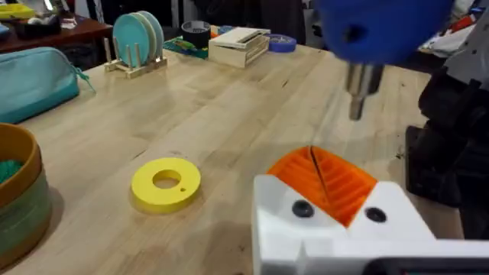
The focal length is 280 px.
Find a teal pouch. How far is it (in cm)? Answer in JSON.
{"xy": [34, 80], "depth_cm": 48.8}
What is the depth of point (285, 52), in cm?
87.0
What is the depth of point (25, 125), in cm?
46.9
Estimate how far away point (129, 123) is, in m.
0.50
